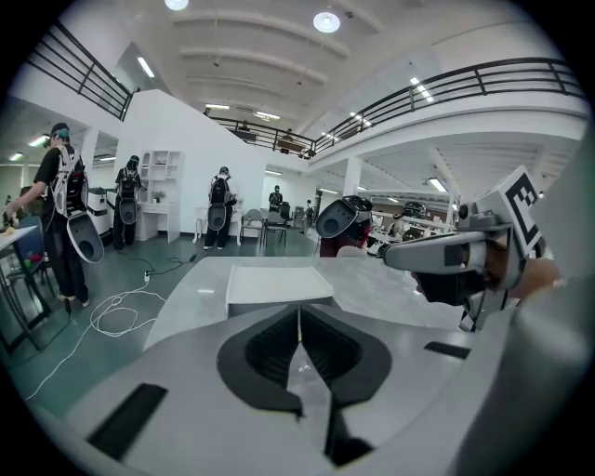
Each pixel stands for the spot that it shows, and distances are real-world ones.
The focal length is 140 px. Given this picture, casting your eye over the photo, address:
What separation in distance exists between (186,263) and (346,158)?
3.862m

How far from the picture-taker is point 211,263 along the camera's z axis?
0.512 m

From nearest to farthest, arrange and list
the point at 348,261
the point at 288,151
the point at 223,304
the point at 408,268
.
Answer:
the point at 408,268, the point at 223,304, the point at 348,261, the point at 288,151

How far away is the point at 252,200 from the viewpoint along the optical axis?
3190 mm

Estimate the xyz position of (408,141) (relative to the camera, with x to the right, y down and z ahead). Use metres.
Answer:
(1.690, -1.452, 1.535)

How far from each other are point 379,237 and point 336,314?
2781mm

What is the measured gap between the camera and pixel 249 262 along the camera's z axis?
59.0 centimetres

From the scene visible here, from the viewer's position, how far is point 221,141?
251.9 centimetres

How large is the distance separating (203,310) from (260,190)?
3.289 meters

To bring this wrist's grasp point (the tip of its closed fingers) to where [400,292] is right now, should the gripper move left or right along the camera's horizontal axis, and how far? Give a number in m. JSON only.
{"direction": "right", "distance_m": 0.416}

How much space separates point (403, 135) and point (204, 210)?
151.92 inches

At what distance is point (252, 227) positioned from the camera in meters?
3.025

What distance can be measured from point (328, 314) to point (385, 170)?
4.715m

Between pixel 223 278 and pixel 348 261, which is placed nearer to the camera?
pixel 223 278

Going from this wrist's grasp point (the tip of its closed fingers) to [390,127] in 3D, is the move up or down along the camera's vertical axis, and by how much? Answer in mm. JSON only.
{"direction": "up", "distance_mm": 1856}

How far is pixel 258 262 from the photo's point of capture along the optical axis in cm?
60.3

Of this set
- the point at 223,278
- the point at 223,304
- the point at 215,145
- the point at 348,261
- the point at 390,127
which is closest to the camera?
the point at 223,304

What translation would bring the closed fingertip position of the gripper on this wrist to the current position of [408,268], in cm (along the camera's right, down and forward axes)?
(10.4, -2.3, 0.7)

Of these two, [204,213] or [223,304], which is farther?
[204,213]

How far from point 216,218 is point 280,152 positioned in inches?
127.88

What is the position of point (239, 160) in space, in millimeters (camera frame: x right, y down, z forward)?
(-1299, -1754, 2816)

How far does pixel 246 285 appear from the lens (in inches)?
11.84

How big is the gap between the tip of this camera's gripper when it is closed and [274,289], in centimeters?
21.8

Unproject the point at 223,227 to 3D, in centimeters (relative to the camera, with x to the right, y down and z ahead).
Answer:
(-138.7, -19.6, 248.1)

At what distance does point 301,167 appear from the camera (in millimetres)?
4586

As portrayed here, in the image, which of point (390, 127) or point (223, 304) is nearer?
point (223, 304)

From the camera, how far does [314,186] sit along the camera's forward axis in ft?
17.261
